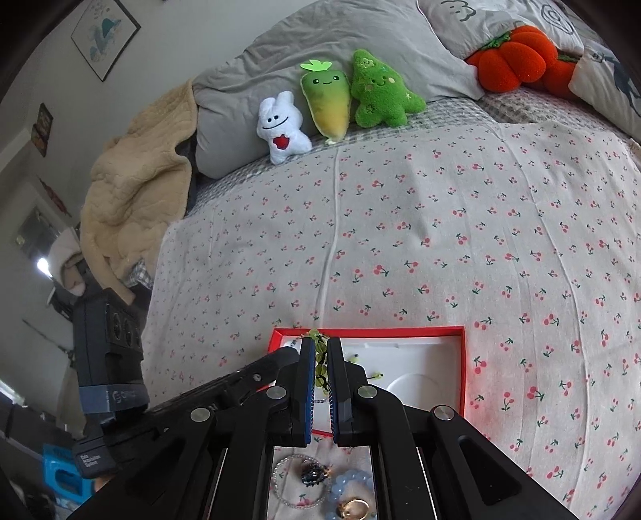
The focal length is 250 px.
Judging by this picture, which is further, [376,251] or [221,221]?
[221,221]

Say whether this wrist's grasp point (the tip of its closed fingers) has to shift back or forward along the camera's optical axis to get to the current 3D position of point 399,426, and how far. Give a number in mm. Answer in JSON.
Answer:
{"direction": "back", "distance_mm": 69}

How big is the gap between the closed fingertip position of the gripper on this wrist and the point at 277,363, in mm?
49

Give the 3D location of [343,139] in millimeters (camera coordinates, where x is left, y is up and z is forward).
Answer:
(-52, 334, 508)

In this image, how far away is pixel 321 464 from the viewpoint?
19.4cm

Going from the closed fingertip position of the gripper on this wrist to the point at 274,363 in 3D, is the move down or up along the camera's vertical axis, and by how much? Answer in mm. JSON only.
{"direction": "down", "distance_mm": 20}

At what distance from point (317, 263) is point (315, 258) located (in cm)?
1.1

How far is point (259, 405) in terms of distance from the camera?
0.235 ft

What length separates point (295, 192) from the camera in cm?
41.2

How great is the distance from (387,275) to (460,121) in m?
0.395

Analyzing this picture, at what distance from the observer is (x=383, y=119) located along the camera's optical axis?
45.0 centimetres

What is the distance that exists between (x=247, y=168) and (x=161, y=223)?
0.366 metres

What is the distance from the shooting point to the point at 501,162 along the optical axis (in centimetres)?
25.9

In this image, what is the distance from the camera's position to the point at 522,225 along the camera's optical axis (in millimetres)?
228

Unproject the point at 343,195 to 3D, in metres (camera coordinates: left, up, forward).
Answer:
(-0.034, 0.134, 0.366)

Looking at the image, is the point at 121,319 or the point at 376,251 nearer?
the point at 121,319

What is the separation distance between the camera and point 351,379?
88 millimetres

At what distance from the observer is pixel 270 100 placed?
489 mm

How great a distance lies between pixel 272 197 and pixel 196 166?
52.2cm

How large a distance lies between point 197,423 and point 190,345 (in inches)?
14.25

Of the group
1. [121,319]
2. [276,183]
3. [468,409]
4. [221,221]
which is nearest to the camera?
[121,319]

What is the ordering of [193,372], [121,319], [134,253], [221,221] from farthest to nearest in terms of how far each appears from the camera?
[134,253] > [221,221] > [193,372] > [121,319]

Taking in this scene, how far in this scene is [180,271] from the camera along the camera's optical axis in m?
0.556

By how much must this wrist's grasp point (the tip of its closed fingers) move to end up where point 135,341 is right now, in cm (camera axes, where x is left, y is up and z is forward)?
(14.0, -0.9, 1.3)

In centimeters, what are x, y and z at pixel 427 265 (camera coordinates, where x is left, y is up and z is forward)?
(-11.5, 1.8, 25.2)

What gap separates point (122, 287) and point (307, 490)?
1241 millimetres
